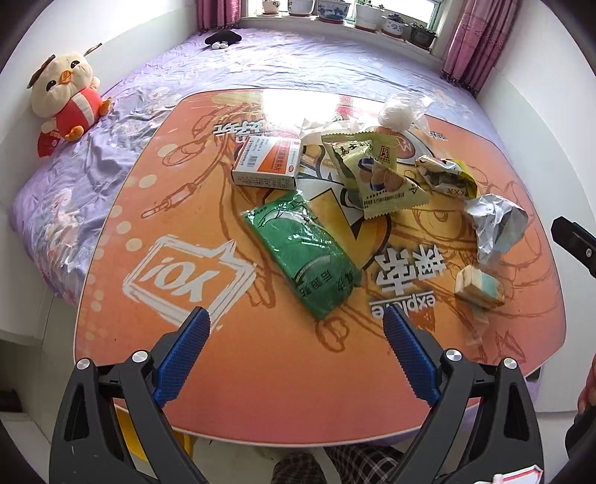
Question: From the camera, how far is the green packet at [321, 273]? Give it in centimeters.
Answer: I'd say 13.7 cm.

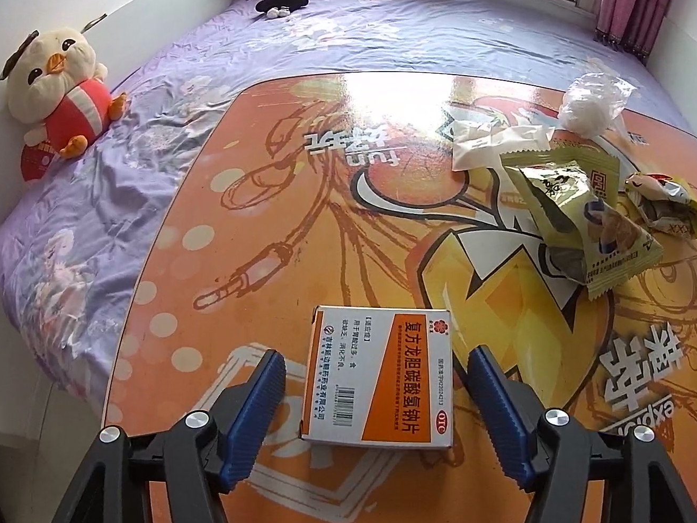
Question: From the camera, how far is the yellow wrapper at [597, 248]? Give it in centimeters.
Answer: I'd say 11.2 cm.

